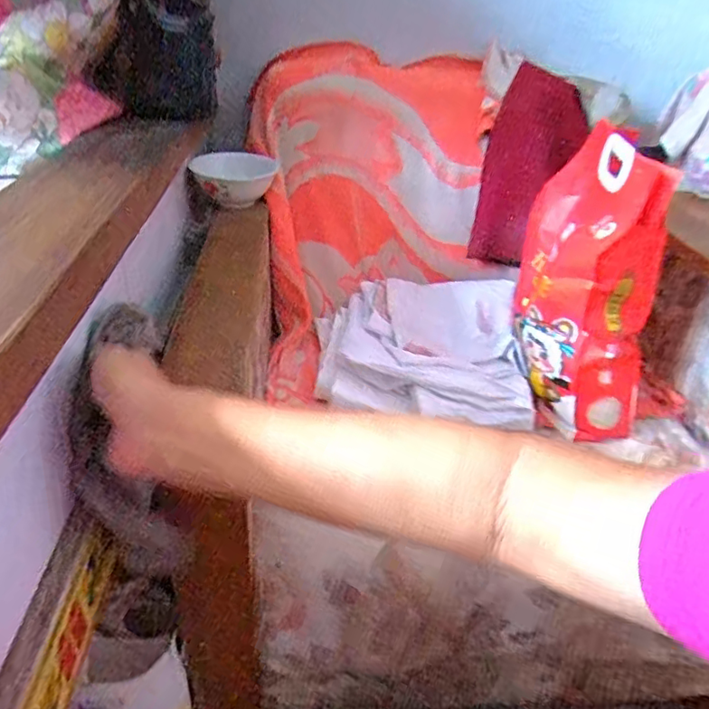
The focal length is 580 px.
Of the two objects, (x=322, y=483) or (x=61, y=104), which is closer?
(x=322, y=483)

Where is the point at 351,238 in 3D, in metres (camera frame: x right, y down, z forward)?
(-0.005, -0.198, 0.974)

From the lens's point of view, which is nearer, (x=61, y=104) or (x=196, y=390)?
(x=196, y=390)

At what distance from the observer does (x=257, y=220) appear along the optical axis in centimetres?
86.8

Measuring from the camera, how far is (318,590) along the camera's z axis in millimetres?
591

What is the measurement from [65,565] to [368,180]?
74.1 cm

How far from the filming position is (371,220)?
38.70 inches

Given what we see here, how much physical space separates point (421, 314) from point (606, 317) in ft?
0.910

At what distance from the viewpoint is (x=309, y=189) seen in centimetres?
94.4

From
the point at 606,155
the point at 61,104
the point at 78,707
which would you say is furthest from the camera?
the point at 606,155

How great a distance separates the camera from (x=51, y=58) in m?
0.609

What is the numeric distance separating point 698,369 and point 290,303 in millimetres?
596

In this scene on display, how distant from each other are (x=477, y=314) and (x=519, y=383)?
0.129 meters

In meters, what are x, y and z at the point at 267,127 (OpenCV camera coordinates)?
(-0.140, -0.364, 0.912)

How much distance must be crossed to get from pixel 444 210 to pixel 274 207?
0.931ft

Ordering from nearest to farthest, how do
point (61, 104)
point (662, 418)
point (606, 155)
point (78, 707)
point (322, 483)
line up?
point (322, 483), point (78, 707), point (61, 104), point (606, 155), point (662, 418)

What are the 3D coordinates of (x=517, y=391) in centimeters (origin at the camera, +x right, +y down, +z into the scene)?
(22.3, 5.0, 79.5)

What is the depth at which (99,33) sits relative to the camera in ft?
2.150

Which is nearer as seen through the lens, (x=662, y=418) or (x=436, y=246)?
(x=662, y=418)

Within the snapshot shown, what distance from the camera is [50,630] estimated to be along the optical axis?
0.390 metres

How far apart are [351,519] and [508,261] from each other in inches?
27.89

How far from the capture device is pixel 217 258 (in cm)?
85.3

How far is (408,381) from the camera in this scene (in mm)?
776
